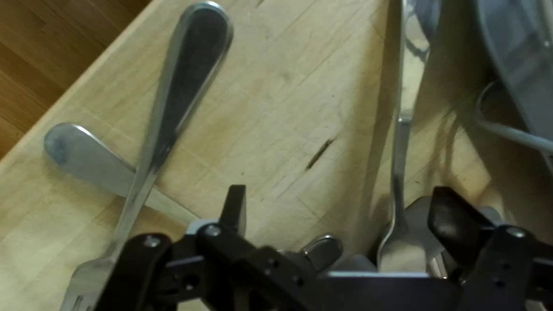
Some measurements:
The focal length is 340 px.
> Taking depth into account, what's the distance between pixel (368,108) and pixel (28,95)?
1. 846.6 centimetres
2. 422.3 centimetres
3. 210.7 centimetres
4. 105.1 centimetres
4. 105.1 centimetres
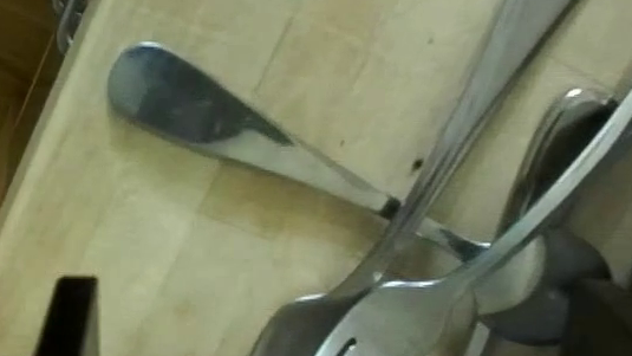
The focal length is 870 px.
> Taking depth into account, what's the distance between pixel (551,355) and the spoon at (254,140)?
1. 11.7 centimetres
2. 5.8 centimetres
1. 11.7 centimetres
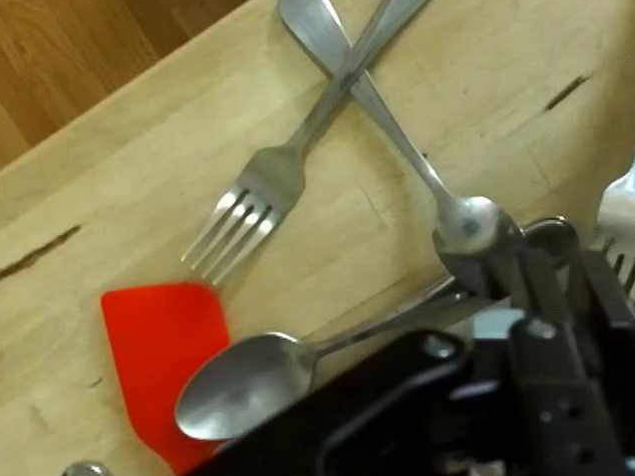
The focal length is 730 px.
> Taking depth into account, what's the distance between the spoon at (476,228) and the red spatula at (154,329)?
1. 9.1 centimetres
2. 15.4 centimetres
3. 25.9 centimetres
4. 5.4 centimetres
2. 15.4 centimetres
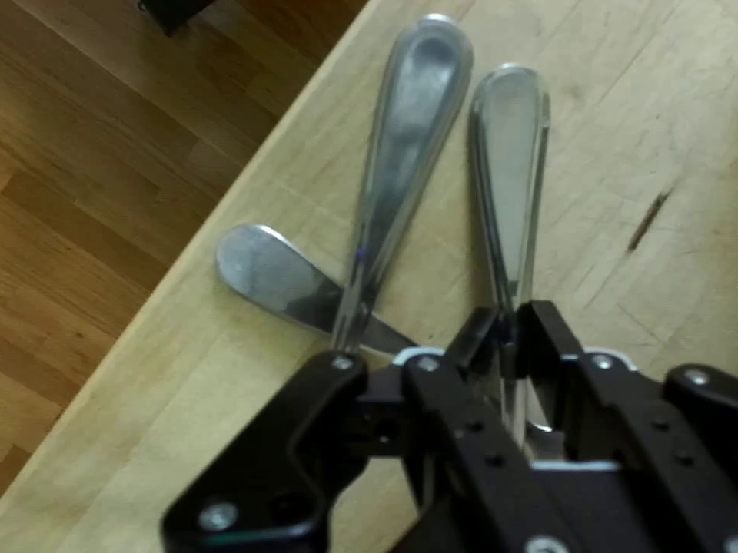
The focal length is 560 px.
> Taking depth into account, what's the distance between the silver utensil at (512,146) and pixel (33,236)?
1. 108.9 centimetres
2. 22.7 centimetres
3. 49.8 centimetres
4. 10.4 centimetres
1. 108.9 centimetres
